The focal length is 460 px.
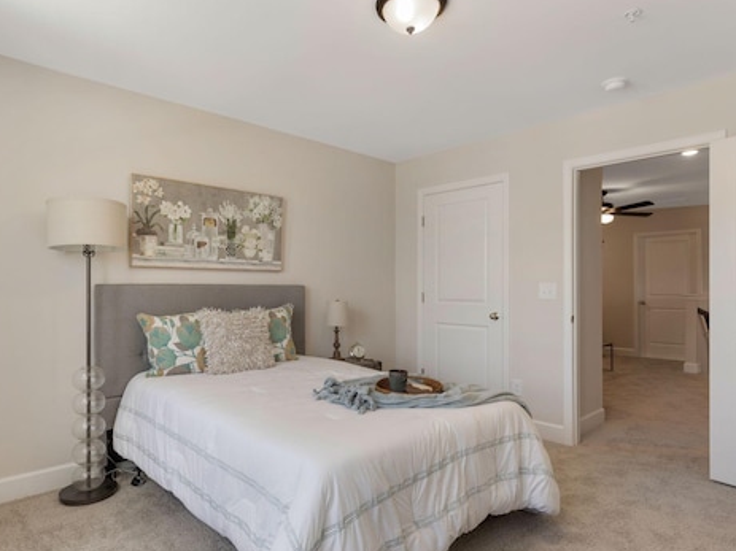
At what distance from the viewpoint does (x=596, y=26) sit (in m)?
2.39

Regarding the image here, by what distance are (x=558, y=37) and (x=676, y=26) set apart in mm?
526

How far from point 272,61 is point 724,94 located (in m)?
2.67

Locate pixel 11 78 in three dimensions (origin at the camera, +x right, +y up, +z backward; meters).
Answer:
(-1.97, 1.09, -2.38)

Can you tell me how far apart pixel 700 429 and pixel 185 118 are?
4.67 meters

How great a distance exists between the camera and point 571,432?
355cm

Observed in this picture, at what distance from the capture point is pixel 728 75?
2992mm

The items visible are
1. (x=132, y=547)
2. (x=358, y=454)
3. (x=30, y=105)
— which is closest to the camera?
(x=358, y=454)

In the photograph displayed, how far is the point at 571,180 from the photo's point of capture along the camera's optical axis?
11.8 ft

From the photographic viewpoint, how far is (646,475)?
2995 mm

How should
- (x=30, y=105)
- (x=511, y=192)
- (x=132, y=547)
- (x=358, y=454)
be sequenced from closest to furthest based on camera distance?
1. (x=358, y=454)
2. (x=132, y=547)
3. (x=30, y=105)
4. (x=511, y=192)

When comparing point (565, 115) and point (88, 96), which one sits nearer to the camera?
point (88, 96)

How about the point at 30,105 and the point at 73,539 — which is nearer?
the point at 73,539

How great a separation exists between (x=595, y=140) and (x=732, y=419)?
1.96 meters

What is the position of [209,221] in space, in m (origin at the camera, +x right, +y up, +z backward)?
(-1.15, 0.39, -3.21)

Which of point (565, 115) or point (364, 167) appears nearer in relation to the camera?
point (565, 115)

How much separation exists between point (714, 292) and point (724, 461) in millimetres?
987

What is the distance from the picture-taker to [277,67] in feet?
8.67

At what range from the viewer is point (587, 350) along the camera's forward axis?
13.1 ft

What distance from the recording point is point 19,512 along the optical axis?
85.0 inches

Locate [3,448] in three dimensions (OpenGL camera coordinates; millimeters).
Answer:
(-1986, -944, -2285)

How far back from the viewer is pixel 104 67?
254 centimetres

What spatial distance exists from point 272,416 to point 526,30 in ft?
7.17
